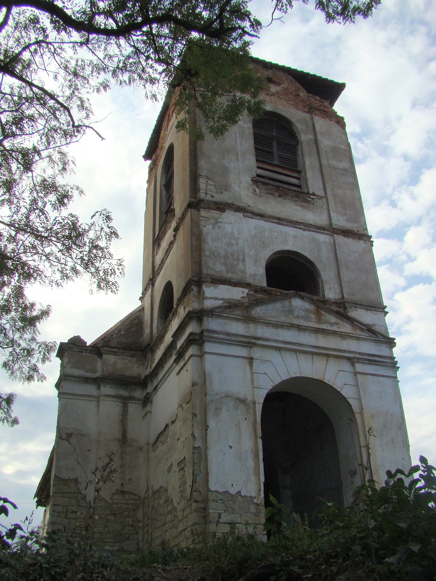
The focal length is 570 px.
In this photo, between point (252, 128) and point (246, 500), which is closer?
point (246, 500)

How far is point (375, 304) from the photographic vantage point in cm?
1184

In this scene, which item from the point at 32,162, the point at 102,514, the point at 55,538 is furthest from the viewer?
the point at 102,514

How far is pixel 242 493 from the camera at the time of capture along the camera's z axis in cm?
874

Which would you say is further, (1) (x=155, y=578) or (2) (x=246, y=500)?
(2) (x=246, y=500)

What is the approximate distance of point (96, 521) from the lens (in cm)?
1082

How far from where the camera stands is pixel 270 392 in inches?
483

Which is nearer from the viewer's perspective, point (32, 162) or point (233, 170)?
point (32, 162)

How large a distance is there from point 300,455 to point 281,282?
12.7 ft

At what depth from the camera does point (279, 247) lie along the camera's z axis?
1180cm

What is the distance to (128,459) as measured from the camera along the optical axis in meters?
11.8

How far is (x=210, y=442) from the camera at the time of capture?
29.4ft

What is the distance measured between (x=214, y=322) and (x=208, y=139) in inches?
183

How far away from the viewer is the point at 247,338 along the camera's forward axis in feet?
33.2

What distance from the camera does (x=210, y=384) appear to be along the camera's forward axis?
372 inches

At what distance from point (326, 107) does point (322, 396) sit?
7.88 m

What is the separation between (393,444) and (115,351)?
6.25 metres

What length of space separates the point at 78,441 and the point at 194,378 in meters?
3.54

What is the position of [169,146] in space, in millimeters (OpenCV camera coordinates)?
(-1261, -3747, 14867)

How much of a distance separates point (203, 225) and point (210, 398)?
365 centimetres

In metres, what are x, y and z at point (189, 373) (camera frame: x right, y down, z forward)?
(-0.48, 1.42, 9.73)

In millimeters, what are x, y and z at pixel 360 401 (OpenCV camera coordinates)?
(2599, 2025, 10383)

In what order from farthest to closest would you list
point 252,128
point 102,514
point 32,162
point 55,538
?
point 252,128, point 102,514, point 32,162, point 55,538
